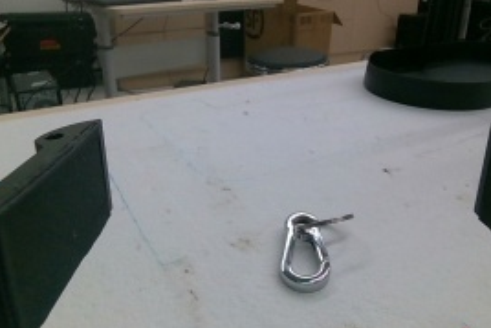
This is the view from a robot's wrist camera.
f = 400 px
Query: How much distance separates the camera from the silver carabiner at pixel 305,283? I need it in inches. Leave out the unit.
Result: 7.1
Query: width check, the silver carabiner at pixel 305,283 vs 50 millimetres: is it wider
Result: no
